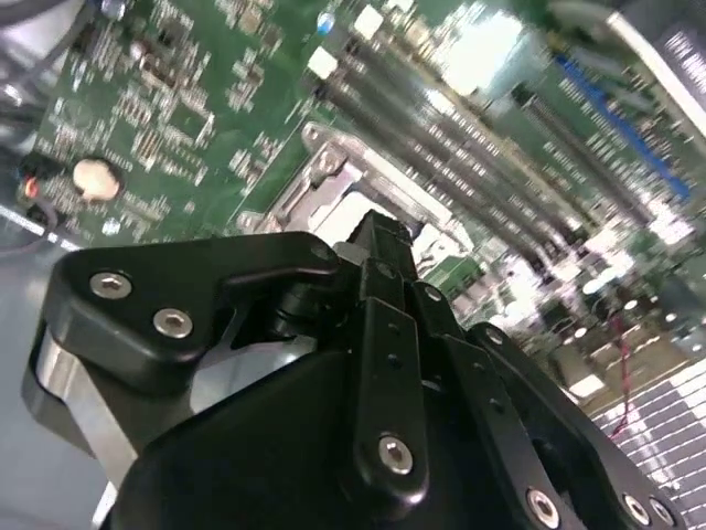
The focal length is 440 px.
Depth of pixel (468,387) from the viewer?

Roughly 8.8 centimeters.

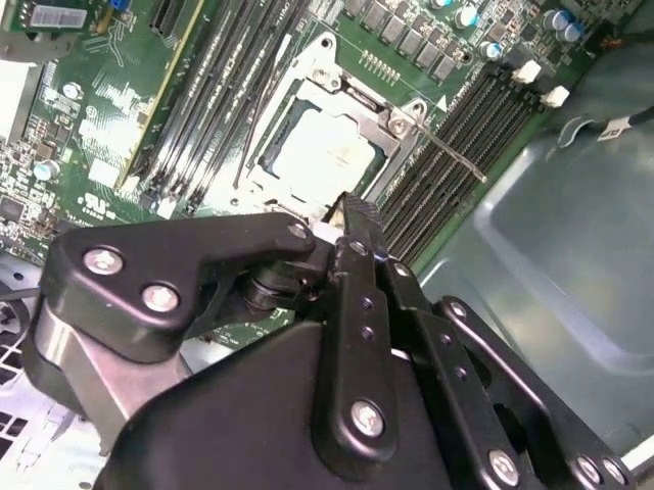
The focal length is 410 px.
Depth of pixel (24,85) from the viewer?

Roughly 18.5 centimeters.

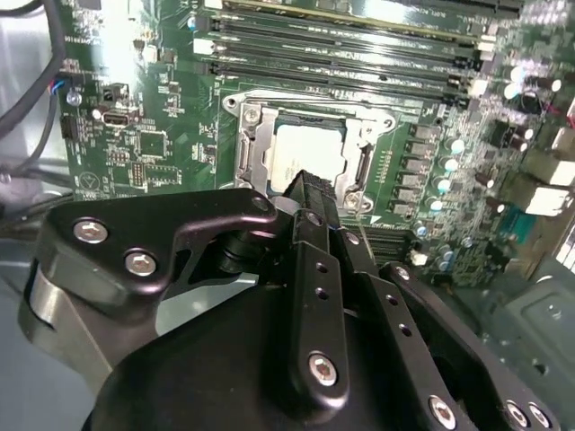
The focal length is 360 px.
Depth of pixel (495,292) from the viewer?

Roughly 27.1 centimeters.

